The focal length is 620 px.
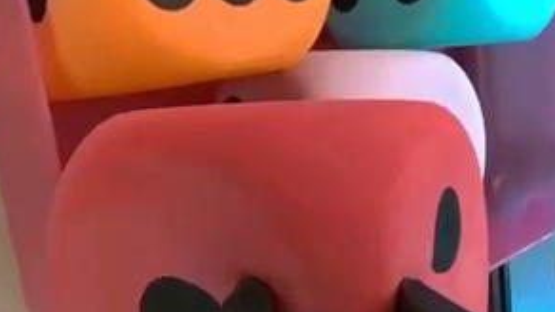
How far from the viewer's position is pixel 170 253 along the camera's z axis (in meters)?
0.112

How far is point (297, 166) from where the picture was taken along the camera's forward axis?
9.9 centimetres

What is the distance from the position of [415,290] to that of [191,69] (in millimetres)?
80

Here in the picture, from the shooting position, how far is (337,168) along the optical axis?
98 millimetres

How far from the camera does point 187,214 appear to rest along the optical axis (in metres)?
0.108

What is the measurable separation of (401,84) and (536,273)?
2.125 meters

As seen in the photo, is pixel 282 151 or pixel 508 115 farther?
pixel 508 115

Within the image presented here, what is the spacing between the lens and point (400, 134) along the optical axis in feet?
0.342

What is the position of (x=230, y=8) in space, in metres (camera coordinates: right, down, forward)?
(-0.011, -0.035, 0.152)

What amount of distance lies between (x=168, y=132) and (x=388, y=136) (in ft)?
0.128

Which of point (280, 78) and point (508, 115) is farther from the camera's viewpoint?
point (508, 115)

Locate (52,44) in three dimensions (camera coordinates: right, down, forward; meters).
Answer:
(-0.051, -0.025, 0.143)

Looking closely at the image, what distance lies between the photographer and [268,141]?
10.2 centimetres

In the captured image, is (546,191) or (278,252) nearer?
(278,252)

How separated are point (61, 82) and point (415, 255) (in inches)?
3.70

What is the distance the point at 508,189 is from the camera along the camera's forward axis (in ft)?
1.067

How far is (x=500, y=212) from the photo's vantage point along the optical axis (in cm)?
32.3
